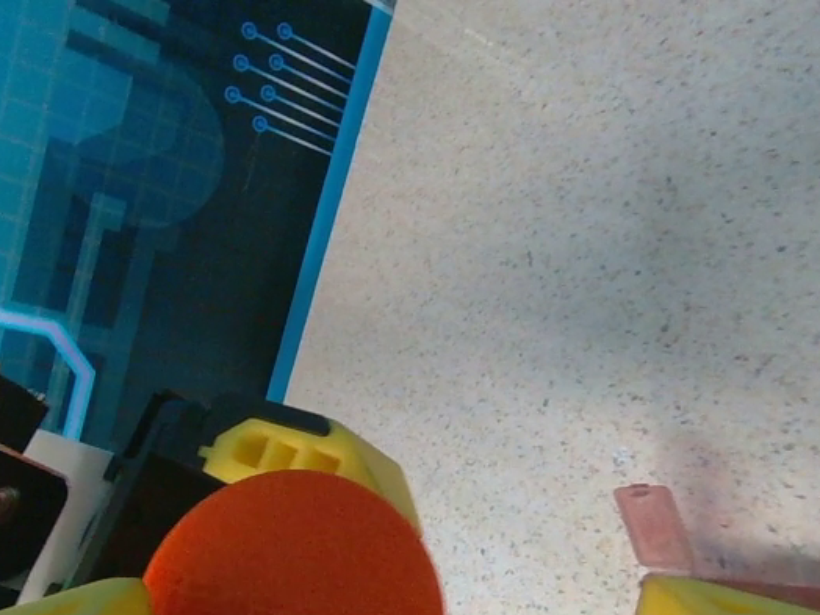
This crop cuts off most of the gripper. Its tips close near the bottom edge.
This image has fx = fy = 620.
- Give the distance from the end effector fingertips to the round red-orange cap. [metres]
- about 0.016 metres
